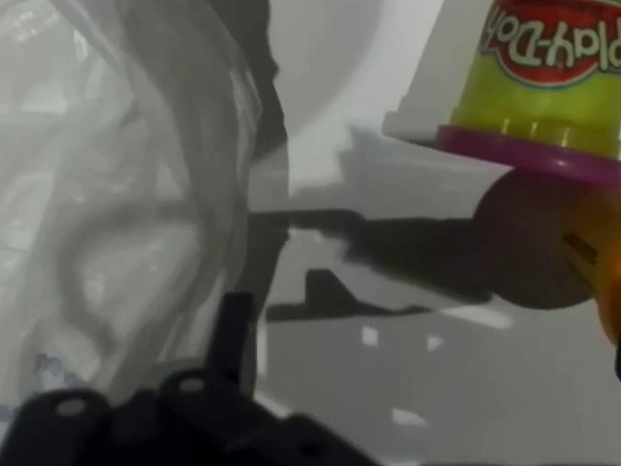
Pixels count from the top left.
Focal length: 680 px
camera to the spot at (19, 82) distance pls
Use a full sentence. The spot at (19, 82) lies at roughly 20.6 centimeters from the camera.
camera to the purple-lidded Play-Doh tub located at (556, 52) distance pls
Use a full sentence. The purple-lidded Play-Doh tub located at (556, 52) lies at roughly 16.2 centimeters from the camera.
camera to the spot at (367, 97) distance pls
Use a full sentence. The spot at (367, 97) lies at roughly 21.2 centimeters from the camera.
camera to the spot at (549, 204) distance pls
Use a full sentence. The spot at (549, 204) lies at roughly 22.3 centimeters from the camera.
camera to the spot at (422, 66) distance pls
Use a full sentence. The spot at (422, 66) lies at roughly 20.9 centimeters from the camera.
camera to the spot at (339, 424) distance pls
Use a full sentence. The spot at (339, 424) lies at roughly 24.9 centimeters from the camera.
